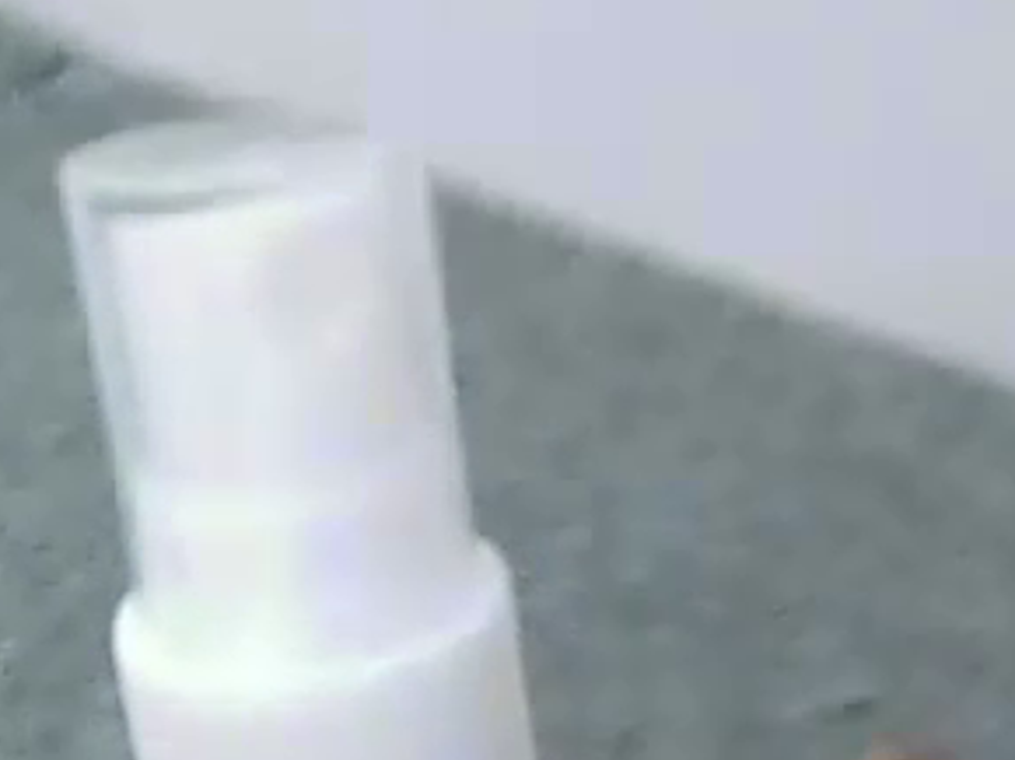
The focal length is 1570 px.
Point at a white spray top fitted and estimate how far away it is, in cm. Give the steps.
Location: (320, 663)
Endpoints: (129, 561), (465, 511)
Apparent size = sqrt((465 - 129)^2 + (561 - 511)^2) = 340 px
Physical size: about 2.1 cm
Distance = focal length * physical size / apparent size = 1570 * 2.1 / 340 = 9.7 cm
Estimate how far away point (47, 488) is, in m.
0.481
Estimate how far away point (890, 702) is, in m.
0.454
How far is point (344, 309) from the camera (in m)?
0.090
